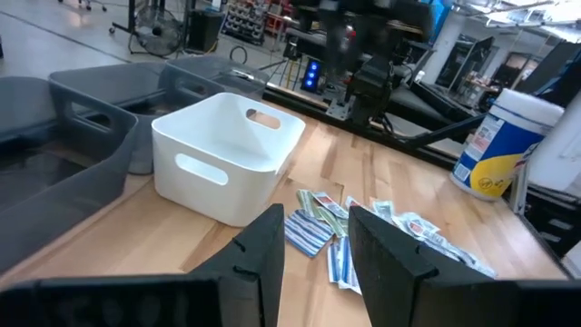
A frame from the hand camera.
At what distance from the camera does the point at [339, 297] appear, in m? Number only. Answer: 0.294
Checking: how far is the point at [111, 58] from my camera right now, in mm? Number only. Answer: 2809
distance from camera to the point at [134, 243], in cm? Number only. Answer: 28.0
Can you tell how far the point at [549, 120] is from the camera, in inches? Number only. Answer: 20.6
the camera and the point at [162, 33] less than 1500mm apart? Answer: No
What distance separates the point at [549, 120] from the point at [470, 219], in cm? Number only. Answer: 22.8
